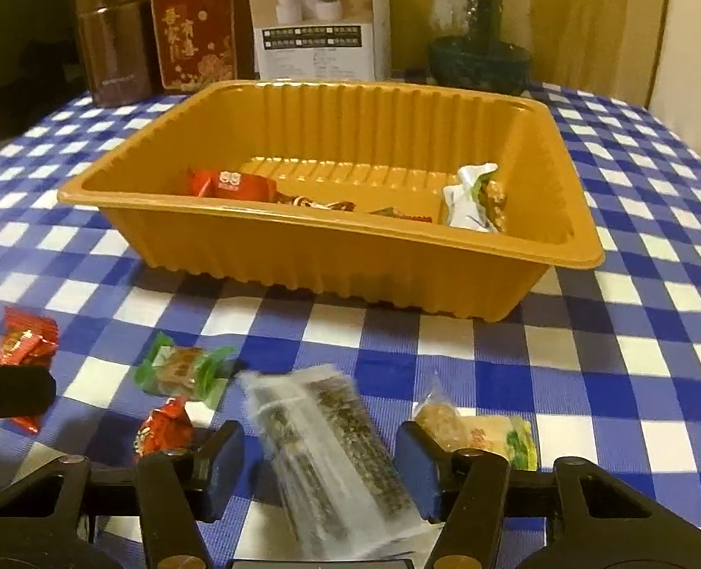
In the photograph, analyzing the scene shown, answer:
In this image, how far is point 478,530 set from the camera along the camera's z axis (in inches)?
2.52

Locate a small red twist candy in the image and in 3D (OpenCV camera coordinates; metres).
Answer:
(165, 429), at (-0.070, 0.055, 0.162)

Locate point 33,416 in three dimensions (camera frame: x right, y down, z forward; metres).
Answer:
(-0.112, 0.045, 0.135)

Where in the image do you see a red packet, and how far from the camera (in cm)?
(229, 184), 28.8 cm

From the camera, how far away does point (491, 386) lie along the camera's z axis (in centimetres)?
20.0

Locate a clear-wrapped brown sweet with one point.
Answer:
(437, 419)

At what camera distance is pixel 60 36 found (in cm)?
63.3

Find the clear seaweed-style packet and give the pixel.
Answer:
(333, 456)

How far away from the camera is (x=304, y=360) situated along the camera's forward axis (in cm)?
21.2

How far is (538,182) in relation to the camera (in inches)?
10.18

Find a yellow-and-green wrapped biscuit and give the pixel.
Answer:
[493,438]

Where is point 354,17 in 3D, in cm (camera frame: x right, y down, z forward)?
(0.8, -27.6, 43.1)

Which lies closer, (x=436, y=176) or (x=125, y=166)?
(x=125, y=166)

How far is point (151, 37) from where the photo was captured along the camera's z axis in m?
0.51

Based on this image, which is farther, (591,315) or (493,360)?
(591,315)

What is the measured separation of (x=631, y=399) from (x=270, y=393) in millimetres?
165

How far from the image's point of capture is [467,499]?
0.240 feet

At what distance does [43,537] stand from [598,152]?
1.612 feet

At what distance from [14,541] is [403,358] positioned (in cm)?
18.1

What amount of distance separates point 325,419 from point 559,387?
0.369ft

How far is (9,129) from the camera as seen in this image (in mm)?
754

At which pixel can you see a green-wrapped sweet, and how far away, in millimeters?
[185,372], 192 millimeters

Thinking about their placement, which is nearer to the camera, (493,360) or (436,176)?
(493,360)
